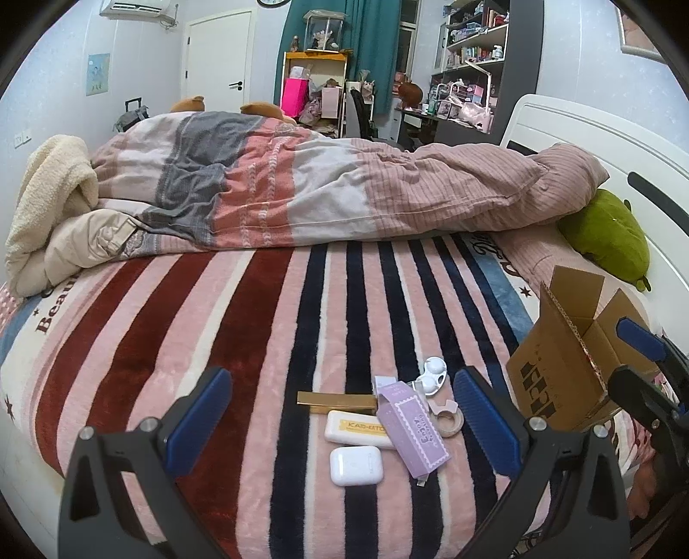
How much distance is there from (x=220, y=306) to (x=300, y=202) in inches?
9.54

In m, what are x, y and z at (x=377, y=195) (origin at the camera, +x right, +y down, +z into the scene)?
(0.067, -0.189, 0.498)

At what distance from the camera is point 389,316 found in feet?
1.284

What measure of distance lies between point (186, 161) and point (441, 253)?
2.040ft

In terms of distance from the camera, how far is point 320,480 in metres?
0.207

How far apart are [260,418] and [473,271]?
488 millimetres

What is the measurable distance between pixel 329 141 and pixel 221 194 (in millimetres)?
298

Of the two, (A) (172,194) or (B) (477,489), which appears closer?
(B) (477,489)

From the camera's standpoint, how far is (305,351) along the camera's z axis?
32.8cm

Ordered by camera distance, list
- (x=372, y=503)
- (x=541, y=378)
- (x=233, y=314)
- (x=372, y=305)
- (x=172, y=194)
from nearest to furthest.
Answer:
(x=372, y=503)
(x=541, y=378)
(x=233, y=314)
(x=372, y=305)
(x=172, y=194)

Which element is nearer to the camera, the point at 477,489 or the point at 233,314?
the point at 477,489

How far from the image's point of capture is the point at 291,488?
19.6 centimetres

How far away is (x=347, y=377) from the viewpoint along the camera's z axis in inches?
12.05

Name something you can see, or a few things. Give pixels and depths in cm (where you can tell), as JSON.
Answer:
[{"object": "tape roll", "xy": [445, 415], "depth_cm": 26.8}, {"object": "green plush", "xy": [607, 236]}, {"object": "purple carton", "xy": [411, 429], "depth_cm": 22.2}, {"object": "cream fleece", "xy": [52, 193]}, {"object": "rumpled duvet", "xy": [302, 189], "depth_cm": 48.1}, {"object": "gold strip", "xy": [336, 401], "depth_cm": 26.7}]

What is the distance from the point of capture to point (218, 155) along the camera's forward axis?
1.649 ft

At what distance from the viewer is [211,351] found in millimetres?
302

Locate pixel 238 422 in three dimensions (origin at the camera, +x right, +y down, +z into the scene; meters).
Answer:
(-0.111, 0.139, 0.239)

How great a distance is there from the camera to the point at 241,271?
1.405 feet
